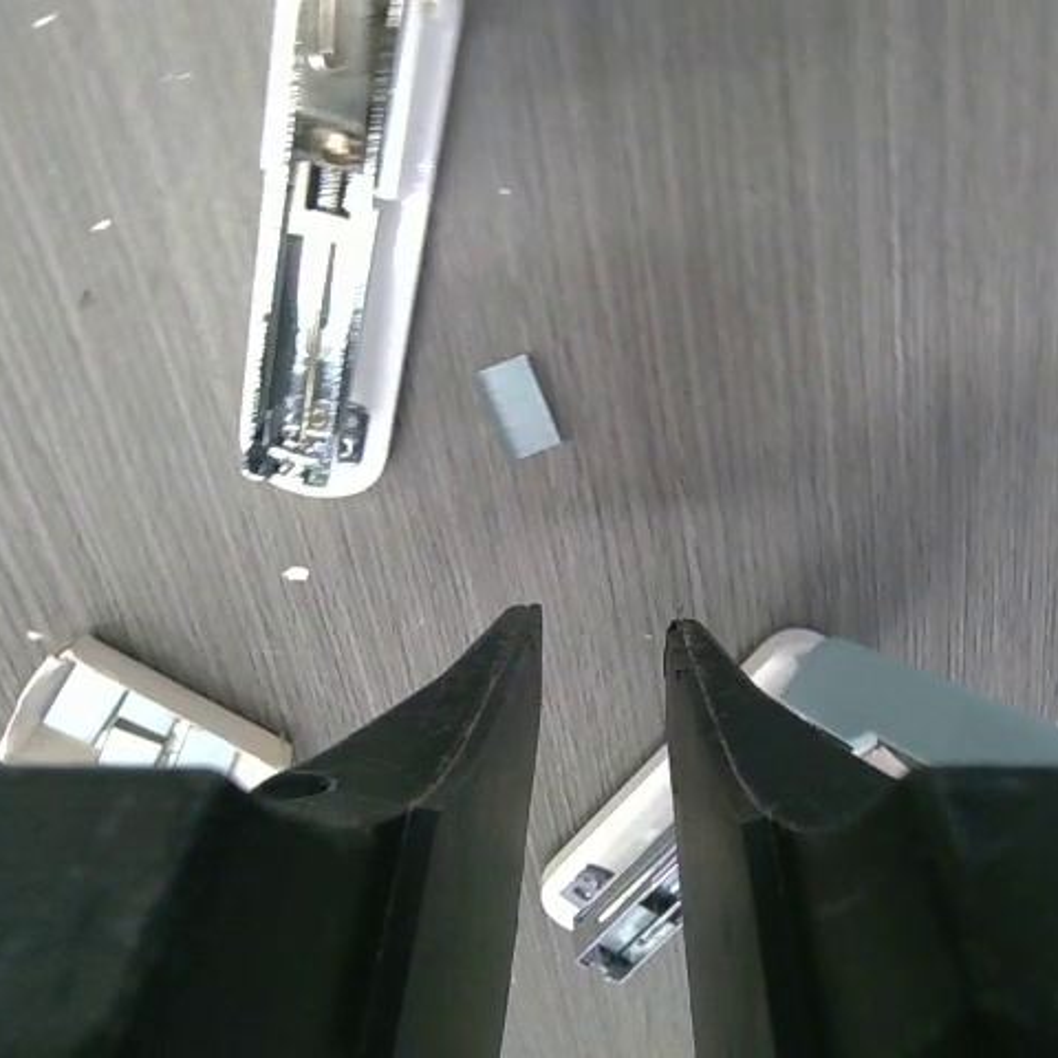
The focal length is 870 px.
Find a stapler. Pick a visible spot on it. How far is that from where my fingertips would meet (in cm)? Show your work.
Where the fingertips would meet: pixel (599, 632), depth ≈ 14.9 cm
Stapler: pixel (360, 67), depth ≈ 13.3 cm
Ahead = object depth − fingertip depth = 13.3 − 14.9 = -1.6 cm
Right of the fingertips ≈ -3.7 cm
Down from the fingertips ≈ -9.0 cm
Total distance = √(ahead² + right² + down²) = √((-1.6)² + (-3.7)² + (-9.0)²) = 9.9 cm
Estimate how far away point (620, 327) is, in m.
0.184
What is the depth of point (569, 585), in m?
0.205
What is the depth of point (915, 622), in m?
0.219
